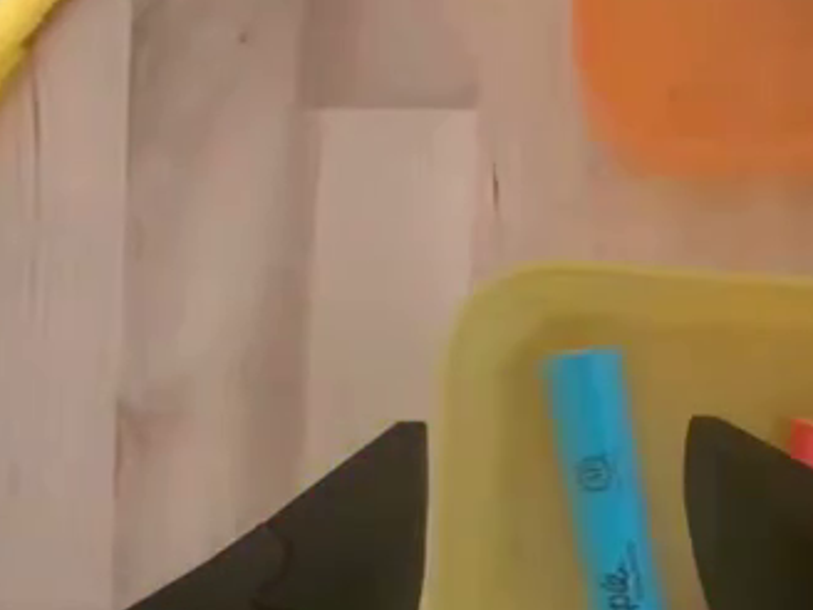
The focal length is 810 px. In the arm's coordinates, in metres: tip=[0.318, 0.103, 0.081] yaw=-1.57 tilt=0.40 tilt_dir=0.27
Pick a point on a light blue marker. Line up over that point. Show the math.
Light blue marker: pixel (598, 539)
Going straight down, the gripper lands at: (570, 411)
Gap right in the picture ≈ 0.006 m
Gap up in the picture ≈ -0.027 m
Picture right, in the arm's axes = (cos(yaw), sin(yaw)) = (cos(-1.57), sin(-1.57)) = (0.001, -1.000)
Picture up, in the arm's axes = (-sin(yaw), cos(yaw)) = (1.000, 0.001)
Move = gap right * picture right + gap up * picture up = 0.006 * (0.001, -1.000) + (-0.027) * (1.000, 0.001) = (-0.027, -0.006) m
New position = tip + move = (0.318, 0.103) + (-0.027, -0.006) = (0.291, 0.097) m
Distance to move = sqrt((-0.027)^2 + (-0.006)^2) = 0.028 m
Lined up already (within 0.02 m)? 0.028 >= 0.02, so no
